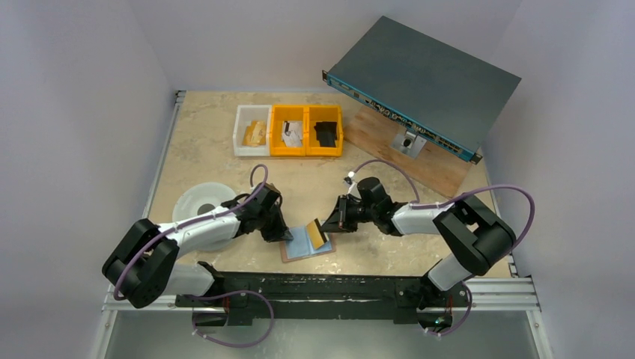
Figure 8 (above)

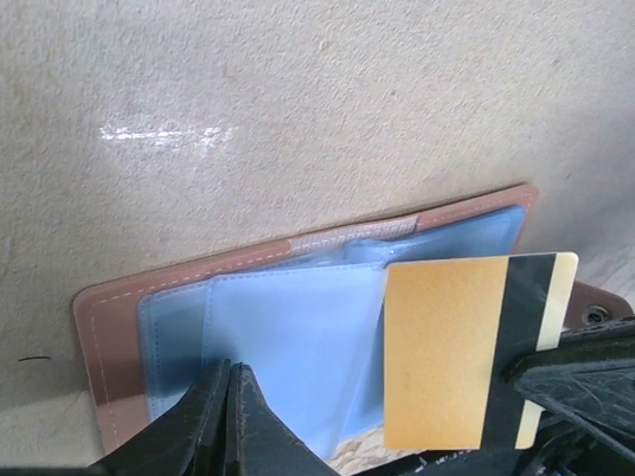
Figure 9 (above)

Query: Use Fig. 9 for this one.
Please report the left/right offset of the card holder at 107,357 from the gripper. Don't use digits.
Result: left by three centimetres
